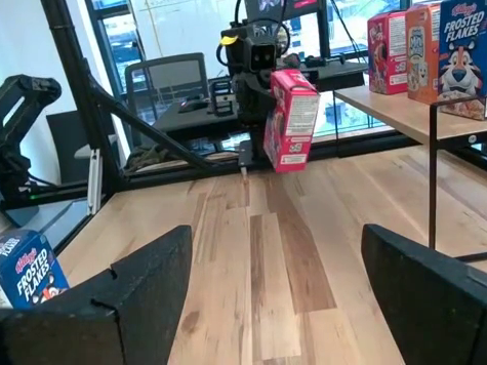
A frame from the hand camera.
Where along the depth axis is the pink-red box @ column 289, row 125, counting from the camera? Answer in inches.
17.0 in.
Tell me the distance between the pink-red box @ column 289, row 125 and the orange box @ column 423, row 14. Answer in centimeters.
21.7 cm.
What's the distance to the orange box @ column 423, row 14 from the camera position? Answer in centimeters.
41.5 cm.
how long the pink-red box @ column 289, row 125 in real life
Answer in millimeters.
138 mm.
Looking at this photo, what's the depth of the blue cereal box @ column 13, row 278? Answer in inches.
11.3 in.
